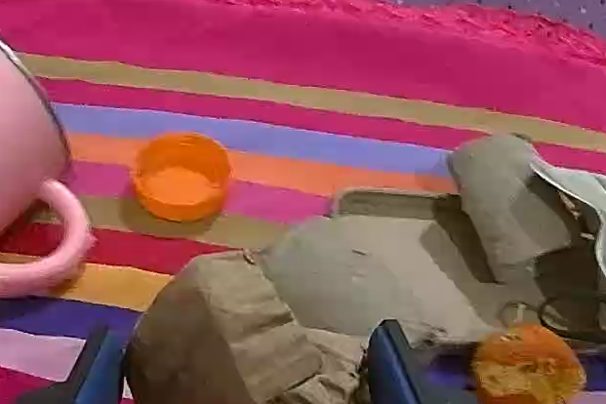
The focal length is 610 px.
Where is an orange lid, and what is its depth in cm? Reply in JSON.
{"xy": [182, 177], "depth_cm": 24.8}
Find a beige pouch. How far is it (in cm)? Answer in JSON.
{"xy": [585, 233], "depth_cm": 19.6}
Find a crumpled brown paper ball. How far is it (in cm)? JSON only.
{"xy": [244, 375], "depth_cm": 9.8}
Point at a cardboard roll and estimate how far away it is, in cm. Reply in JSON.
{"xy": [506, 207], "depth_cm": 21.4}
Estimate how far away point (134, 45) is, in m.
0.32
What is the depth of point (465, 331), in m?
0.20
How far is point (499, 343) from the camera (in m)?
0.17
